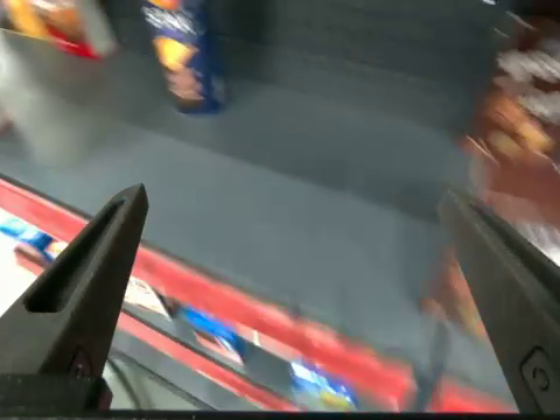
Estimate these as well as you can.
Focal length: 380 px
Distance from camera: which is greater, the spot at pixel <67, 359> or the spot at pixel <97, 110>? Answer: spot at pixel <97, 110>
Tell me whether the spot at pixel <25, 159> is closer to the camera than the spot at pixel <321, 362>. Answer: No.
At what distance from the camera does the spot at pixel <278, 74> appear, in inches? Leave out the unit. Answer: 19
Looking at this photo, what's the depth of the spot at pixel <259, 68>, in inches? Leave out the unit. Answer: 20
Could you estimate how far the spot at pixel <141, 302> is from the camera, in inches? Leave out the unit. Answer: 26
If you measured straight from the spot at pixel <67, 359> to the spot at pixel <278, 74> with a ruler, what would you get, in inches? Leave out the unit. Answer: 19
